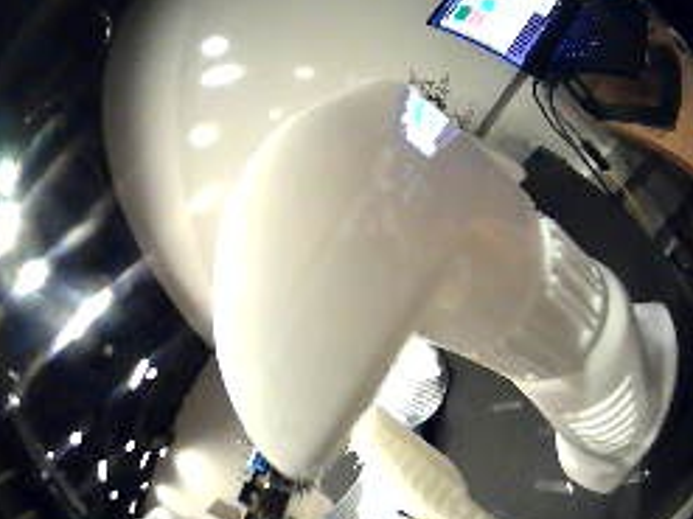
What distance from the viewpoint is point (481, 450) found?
0.181m

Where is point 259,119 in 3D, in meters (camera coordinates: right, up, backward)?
(-0.363, 0.565, -0.761)

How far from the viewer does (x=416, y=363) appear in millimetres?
455

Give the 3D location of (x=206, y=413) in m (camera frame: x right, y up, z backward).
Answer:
(-3.227, -3.212, -3.516)

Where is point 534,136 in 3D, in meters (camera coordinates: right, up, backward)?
(0.508, 0.373, -0.413)

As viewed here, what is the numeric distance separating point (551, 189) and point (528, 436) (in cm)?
44.0

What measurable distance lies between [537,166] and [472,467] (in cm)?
63.1

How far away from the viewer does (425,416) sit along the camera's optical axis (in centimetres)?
29.8

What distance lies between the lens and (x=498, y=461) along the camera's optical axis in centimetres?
14.6

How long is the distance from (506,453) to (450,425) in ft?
0.426

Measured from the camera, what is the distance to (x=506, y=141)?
0.467 metres

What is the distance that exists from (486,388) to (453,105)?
2.227 feet

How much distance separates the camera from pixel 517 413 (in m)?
0.169

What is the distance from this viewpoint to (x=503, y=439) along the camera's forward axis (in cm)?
16.2

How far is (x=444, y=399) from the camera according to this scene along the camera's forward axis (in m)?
0.320

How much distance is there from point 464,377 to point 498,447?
151 millimetres

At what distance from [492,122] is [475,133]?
0.198 feet

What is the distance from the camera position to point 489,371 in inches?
10.23
